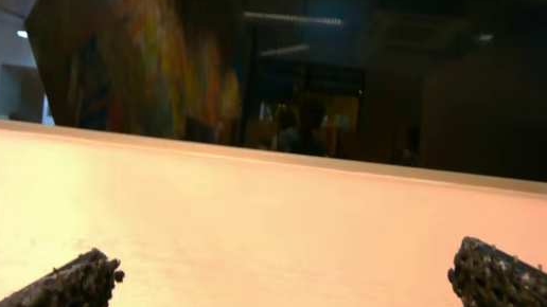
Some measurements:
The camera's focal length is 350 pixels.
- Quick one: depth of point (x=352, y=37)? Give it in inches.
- Approx. 31.4 in
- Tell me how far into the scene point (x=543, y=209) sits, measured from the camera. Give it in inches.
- Approx. 25.6 in
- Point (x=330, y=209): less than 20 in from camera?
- No
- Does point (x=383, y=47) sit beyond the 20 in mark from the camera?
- Yes
